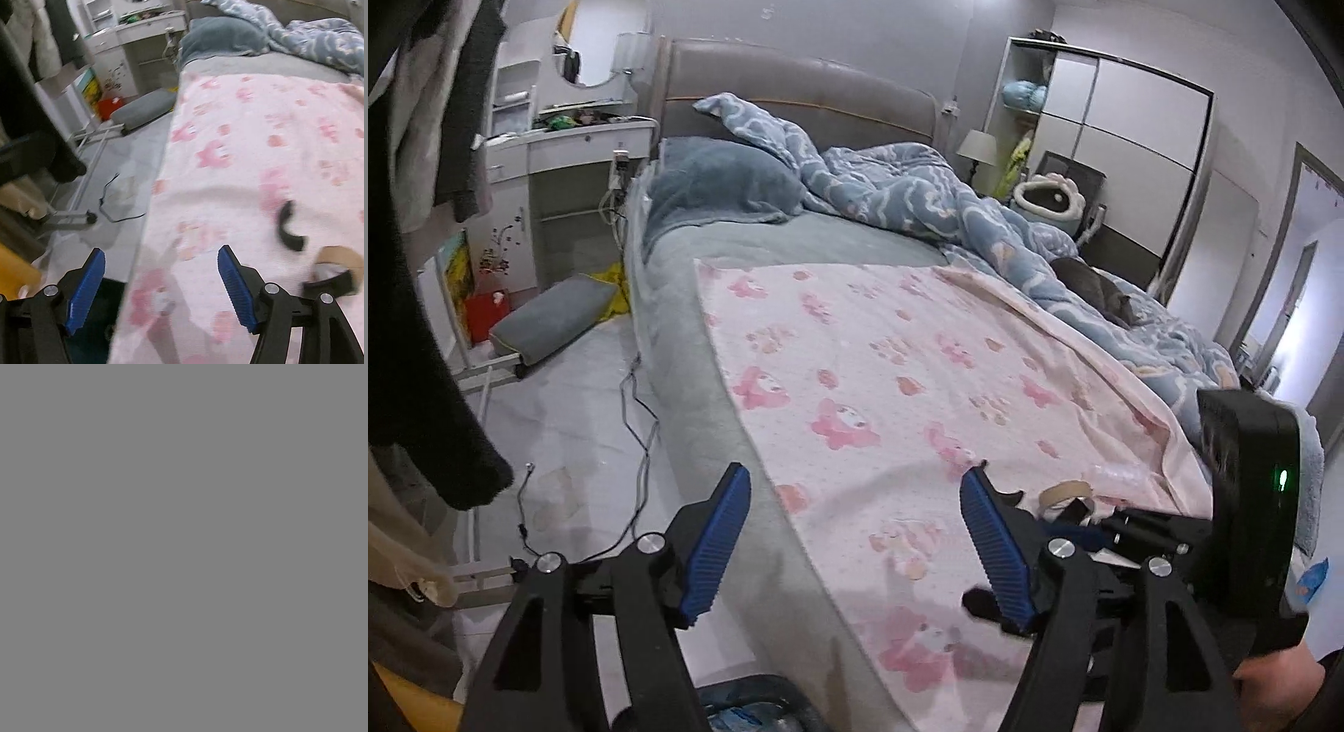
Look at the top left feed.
The z-distance from the camera to the curved black scrap seen at (284, 232) is 168 mm.
Measured from the camera, point (330, 203) is 191 mm away.
The distance between the lens and point (13, 313) is 47 mm.
The camera sees point (110, 146) at a depth of 1187 mm.
The distance between the lens and point (316, 187) is 210 mm.
The Euclidean distance from the curved black scrap seen at (284, 232) to point (58, 138) measures 557 mm.
